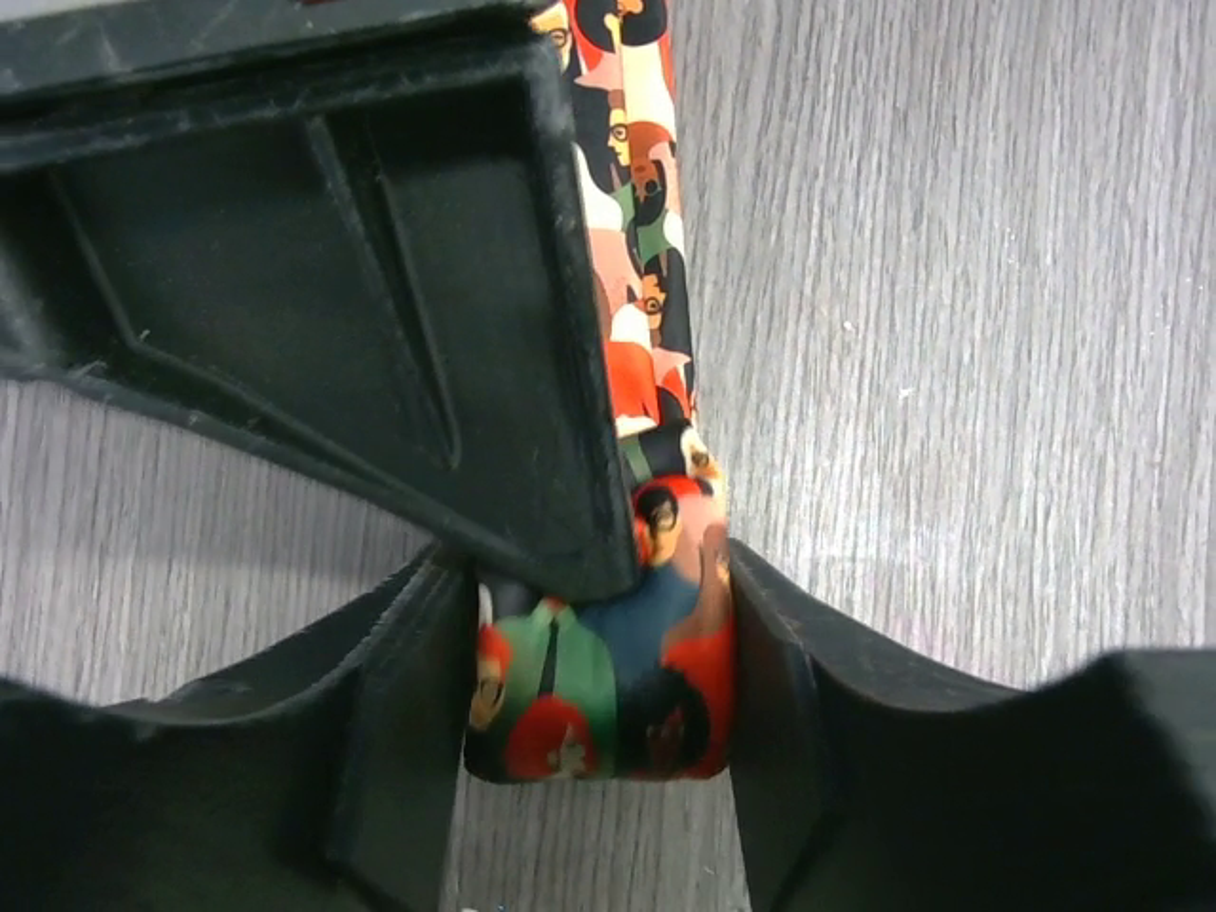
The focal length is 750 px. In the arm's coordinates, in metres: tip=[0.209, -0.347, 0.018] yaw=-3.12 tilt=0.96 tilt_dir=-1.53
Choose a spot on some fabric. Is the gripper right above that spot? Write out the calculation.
Fabric: pixel (601, 688)
Where the gripper would land: (593, 551)
Offset right in the picture ≈ 0.003 m
Offset up in the picture ≈ -0.018 m
Picture right, in the arm's axes = (cos(yaw), sin(yaw)) = (cos(-3.12), sin(-3.12)) = (-1.000, -0.022)
Picture up, in the arm's axes = (-sin(yaw), cos(yaw)) = (0.022, -1.000)
Move = offset right × picture right + offset up × picture up = 0.003 × (-1.000, -0.022) + (-0.018) × (0.022, -1.000) = (-0.003, 0.018) m
Goal = tip + move = (0.209, -0.347) + (-0.003, 0.018) = (0.206, -0.329) m
Distance to move = √((-0.003)² + 0.018²) = 0.018 m
Lined up (within 0.02 m)? 0.018 < 0.02, so yes
